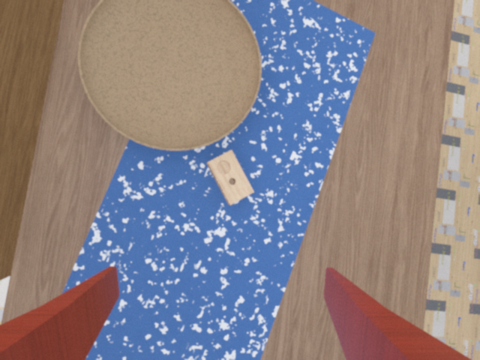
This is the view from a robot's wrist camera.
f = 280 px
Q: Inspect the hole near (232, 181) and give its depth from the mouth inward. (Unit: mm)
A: 18
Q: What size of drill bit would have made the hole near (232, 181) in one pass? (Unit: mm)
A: 10
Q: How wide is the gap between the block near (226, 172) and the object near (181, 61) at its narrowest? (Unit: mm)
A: 20
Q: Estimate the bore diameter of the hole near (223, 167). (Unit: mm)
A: 20
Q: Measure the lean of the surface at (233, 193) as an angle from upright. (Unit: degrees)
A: 90
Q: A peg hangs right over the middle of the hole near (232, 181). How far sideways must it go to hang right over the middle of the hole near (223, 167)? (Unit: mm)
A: 23
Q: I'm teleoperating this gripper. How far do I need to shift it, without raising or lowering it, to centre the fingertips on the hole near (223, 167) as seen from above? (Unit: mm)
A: 85
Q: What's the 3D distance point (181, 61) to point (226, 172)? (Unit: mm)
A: 178
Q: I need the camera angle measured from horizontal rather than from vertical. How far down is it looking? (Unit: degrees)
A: 80
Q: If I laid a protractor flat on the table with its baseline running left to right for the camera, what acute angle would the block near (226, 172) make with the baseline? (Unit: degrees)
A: 62
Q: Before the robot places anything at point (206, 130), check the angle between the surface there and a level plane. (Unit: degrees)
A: 27
